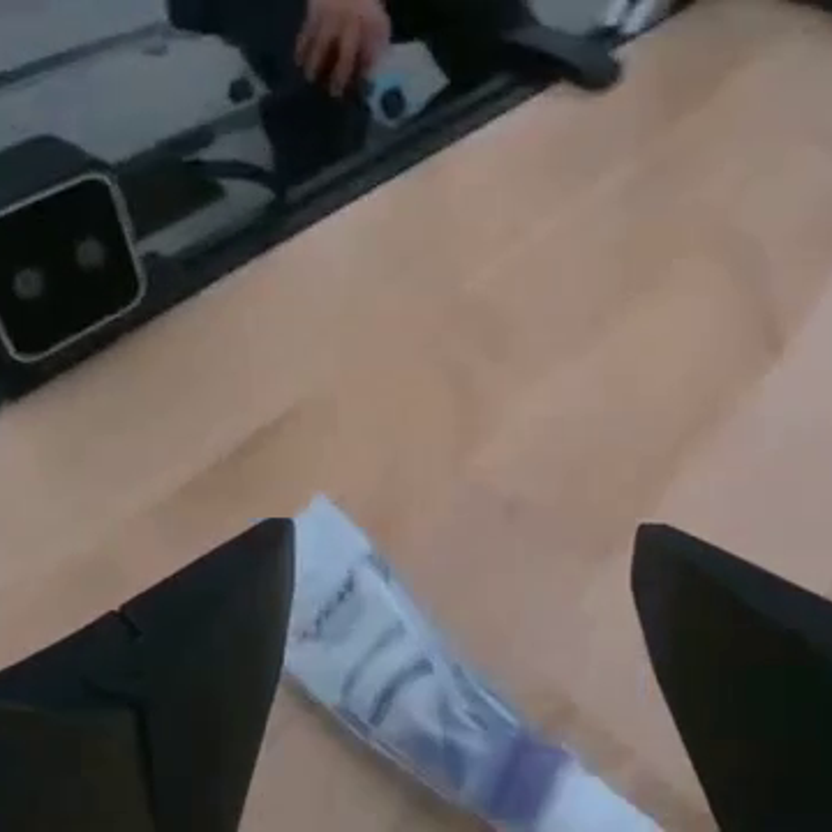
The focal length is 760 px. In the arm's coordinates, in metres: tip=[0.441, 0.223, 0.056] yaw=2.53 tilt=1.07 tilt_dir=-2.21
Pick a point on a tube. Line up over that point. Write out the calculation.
Tube: at (391, 671)
Where the gripper would land: (449, 677)
Gap right in the image ≈ -0.011 m
Gap up in the image ≈ 0.001 m
Image right, in the arm's axes = (cos(yaw), sin(yaw)) = (cos(2.53), sin(2.53)) = (-0.819, 0.574)
Image up, in the arm's axes = (-sin(yaw), cos(yaw)) = (-0.574, -0.819)
Move = gap right × image right + gap up × image up = -0.011 × (-0.819, 0.574) + 0.001 × (-0.574, -0.819) = (0.008, -0.007) m
New position = tip + move = (0.441, 0.223) + (0.008, -0.007) = (0.449, 0.216) m
Length of the move = √(0.008² + (-0.007)²) = 0.011 m
Lined up before moving (within 0.02 m)? 0.011 < 0.02, so yes
